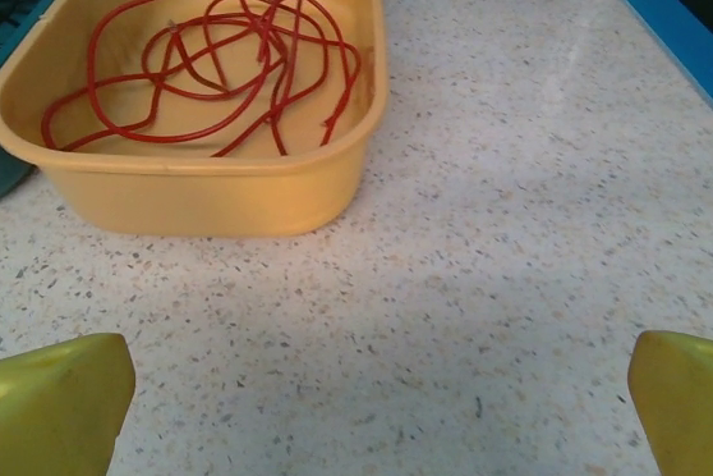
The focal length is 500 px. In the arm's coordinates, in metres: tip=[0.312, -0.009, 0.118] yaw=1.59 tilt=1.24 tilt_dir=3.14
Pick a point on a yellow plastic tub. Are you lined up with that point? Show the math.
Yellow plastic tub: pixel (128, 187)
Spot straight below the gripper: below the picture
Error right in the picture: about -0.092 m
Error up in the picture: about 0.090 m
Picture right, in the arm's axes = (cos(yaw), sin(yaw)) = (cos(1.59), sin(1.59)) = (-0.019, 1.000)
Picture up, in the arm's axes = (-sin(yaw), cos(yaw)) = (-1.000, -0.019)
Move = error right * picture right + error up * picture up = -0.092 * (-0.019, 1.000) + 0.090 * (-1.000, -0.019) = (-0.088, -0.094) m
Goal = tip + move = (0.312, -0.009) + (-0.088, -0.094) = (0.224, -0.103) m
Length of the move = sqrt((-0.088)^2 + (-0.094)^2) = 0.129 m
Lined up (within 0.02 m)? 0.129 >= 0.02, so no
